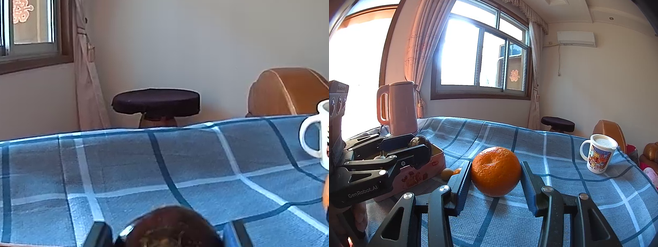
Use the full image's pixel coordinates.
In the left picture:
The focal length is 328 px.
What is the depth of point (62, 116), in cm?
224.8
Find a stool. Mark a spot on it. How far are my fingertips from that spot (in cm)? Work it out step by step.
Where the fingertips would meet: pixel (166, 232), depth ≈ 13.1 cm
Stool: pixel (156, 105), depth ≈ 207.9 cm
Ahead = object depth - fingertip depth = 207.9 - 13.1 = 194.8 cm
Right of the fingertips ≈ -6.4 cm
Down from the fingertips ≈ -30.1 cm
Straight-line distance = √(ahead² + right² + down²) = √(194.8² + (-6.4)² + (-30.1)²) = 197.2 cm
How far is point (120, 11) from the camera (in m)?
2.487
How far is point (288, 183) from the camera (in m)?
0.436
